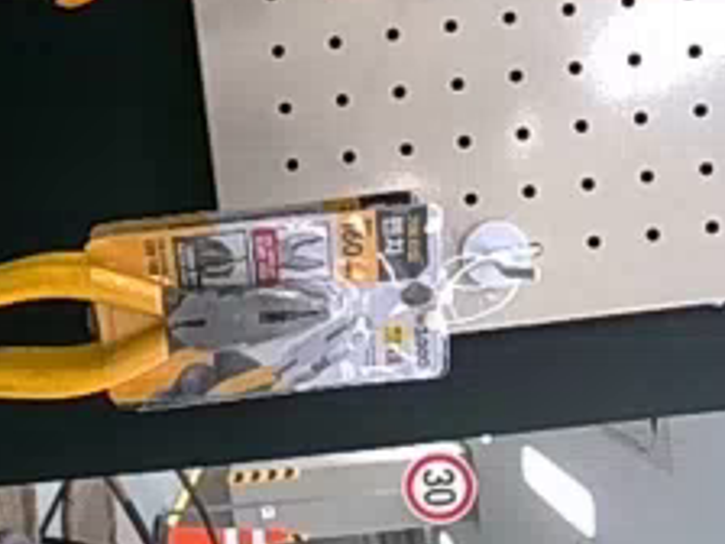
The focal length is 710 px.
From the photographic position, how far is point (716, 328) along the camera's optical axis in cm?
43.9

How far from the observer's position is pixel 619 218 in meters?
0.377

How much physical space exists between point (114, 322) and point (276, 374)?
67 millimetres

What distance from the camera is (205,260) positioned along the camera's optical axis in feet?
0.864

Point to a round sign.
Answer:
[438,487]

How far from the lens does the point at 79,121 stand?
39.9 centimetres

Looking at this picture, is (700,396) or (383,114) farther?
(700,396)

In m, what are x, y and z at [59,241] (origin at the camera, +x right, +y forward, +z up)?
(-0.183, 0.402, 0.019)

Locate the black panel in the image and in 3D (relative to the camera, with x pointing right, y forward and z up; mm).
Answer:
[17,144], at (-208, 397, 78)

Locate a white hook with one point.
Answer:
(493, 247)

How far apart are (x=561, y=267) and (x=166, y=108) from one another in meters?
0.234

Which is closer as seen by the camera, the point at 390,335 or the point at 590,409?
the point at 390,335

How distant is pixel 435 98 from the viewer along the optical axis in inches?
14.41

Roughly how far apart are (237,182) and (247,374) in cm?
12.0

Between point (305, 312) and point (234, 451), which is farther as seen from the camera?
point (234, 451)

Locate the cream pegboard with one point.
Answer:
[597,95]

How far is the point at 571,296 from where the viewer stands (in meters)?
0.376

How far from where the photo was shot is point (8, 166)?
398mm

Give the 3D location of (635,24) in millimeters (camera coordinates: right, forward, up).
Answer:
(132, 375, 122)

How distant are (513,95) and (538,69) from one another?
0.059 ft

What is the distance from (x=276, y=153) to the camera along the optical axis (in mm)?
358
